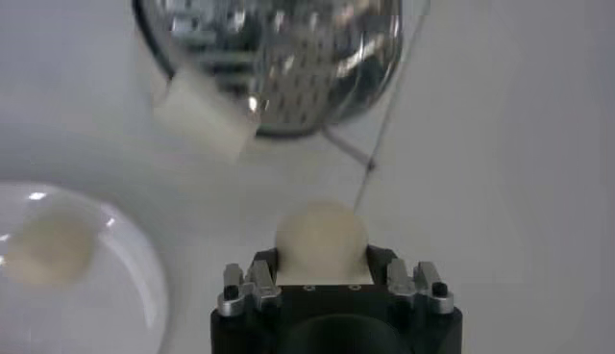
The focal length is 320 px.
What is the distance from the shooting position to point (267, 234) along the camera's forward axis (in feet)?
1.691

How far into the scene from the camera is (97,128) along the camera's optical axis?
40.4cm

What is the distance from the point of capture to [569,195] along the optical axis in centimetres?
48.1

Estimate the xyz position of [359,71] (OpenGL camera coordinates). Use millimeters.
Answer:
(61, 137, -389)

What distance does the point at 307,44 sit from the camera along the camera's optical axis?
38.2 centimetres

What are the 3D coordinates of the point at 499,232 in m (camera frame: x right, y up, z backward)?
(0.276, -0.072, -0.458)

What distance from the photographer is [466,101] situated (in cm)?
51.4

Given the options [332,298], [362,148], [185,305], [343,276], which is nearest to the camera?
[332,298]

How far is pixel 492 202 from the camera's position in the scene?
1.526ft

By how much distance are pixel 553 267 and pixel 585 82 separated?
0.937 ft

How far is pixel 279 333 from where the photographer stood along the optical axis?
139mm

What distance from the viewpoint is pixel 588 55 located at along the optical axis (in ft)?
1.563

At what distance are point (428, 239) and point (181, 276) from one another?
0.366 meters

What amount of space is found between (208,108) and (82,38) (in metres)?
0.211

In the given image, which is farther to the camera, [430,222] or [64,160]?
[430,222]

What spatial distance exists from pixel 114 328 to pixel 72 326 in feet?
0.149

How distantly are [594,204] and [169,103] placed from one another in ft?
2.089

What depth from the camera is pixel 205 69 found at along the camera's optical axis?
33.8 cm

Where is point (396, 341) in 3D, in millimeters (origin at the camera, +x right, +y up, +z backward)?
(35, -65, -129)

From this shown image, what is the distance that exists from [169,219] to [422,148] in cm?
42.2

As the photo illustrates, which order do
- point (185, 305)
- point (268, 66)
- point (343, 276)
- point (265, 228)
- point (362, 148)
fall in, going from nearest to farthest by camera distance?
point (343, 276), point (268, 66), point (185, 305), point (265, 228), point (362, 148)

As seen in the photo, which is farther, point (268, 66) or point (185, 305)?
point (185, 305)

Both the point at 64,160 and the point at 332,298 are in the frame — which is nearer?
the point at 332,298
